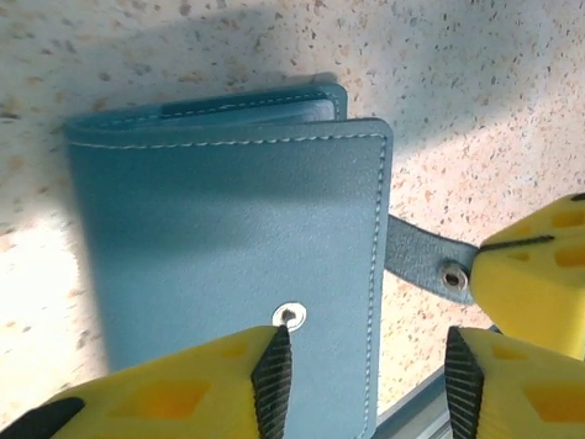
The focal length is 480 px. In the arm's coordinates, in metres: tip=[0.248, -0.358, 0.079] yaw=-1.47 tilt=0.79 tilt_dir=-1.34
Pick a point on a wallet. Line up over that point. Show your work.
Wallet: at (233, 211)
Spot straight below the gripper: (259, 271)
Gap right in the picture ≈ -0.002 m
Gap up in the picture ≈ 0.017 m
Picture right, in the arm's axes = (cos(yaw), sin(yaw)) = (cos(-1.47), sin(-1.47)) = (0.101, -0.995)
Picture up, in the arm's axes = (-sin(yaw), cos(yaw)) = (0.995, 0.101)
Move = gap right * picture right + gap up * picture up = -0.002 * (0.101, -0.995) + 0.017 * (0.995, 0.101) = (0.017, 0.004) m
New position = tip + move = (0.248, -0.358) + (0.017, 0.004) = (0.265, -0.354) m
Length of the move = sqrt(0.017^2 + 0.004^2) = 0.017 m
Lined up already (within 0.02 m)? 0.017 < 0.02, so yes
